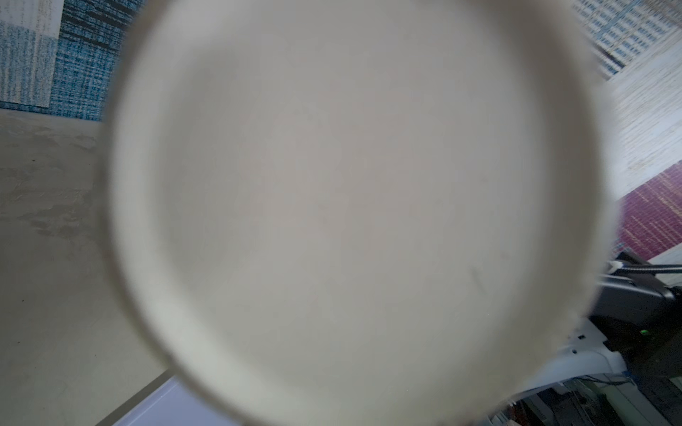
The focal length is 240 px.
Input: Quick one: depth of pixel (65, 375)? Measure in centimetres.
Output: 22.3 cm
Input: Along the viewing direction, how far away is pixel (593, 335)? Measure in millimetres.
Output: 318 mm
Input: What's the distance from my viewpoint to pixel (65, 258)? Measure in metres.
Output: 0.277 m
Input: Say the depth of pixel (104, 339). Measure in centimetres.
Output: 25.6 cm
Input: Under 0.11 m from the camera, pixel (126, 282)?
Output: Yes
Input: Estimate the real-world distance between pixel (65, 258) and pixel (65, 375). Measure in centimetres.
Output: 12.2 cm
